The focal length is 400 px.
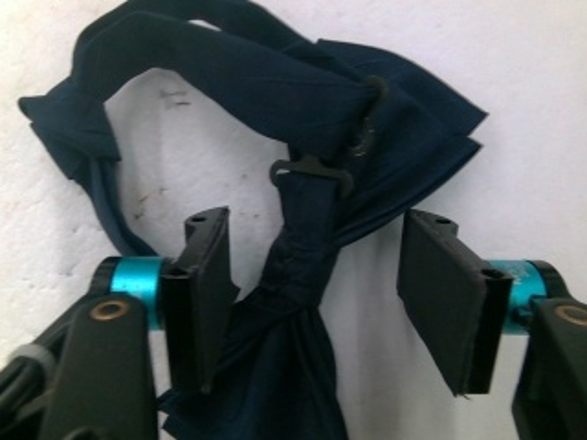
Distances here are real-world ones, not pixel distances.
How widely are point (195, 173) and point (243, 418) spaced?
6.5 centimetres

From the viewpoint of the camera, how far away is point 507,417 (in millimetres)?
111

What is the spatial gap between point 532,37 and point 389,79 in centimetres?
5.0

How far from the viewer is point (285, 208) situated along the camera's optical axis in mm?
90

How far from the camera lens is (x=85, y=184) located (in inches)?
3.90

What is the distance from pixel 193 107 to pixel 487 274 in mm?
87

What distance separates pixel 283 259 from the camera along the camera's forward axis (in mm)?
90

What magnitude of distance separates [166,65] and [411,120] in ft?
0.20

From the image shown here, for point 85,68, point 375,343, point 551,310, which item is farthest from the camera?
point 375,343

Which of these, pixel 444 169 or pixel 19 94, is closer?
pixel 444 169

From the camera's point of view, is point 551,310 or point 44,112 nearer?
point 551,310

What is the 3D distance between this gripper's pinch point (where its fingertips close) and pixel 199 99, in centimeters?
5.3

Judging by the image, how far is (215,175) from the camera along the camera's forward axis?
0.11m

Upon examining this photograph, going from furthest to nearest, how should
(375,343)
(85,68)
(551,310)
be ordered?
(375,343)
(85,68)
(551,310)

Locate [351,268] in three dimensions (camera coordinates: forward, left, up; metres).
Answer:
(0.112, -0.016, -0.014)

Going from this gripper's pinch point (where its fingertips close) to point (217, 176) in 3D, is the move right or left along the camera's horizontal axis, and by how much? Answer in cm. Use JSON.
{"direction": "left", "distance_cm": 2.7}

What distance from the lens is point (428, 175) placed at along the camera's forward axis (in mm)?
92

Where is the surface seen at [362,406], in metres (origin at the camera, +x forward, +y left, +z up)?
(0.112, -0.019, -0.052)

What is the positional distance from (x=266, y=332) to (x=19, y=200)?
0.09m

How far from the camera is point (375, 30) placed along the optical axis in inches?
4.49

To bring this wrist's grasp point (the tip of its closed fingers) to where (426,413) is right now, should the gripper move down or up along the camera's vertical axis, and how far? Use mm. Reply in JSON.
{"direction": "down", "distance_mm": 46}

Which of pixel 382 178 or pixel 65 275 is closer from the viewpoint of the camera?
pixel 382 178

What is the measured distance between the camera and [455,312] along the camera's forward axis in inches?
2.86

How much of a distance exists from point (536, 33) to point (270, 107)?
0.266 feet

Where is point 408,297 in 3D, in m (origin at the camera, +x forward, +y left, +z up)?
(0.092, -0.026, -0.018)

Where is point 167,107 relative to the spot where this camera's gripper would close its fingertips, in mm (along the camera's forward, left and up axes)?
(0, 41, 40)

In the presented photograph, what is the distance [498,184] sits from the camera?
11.3 centimetres
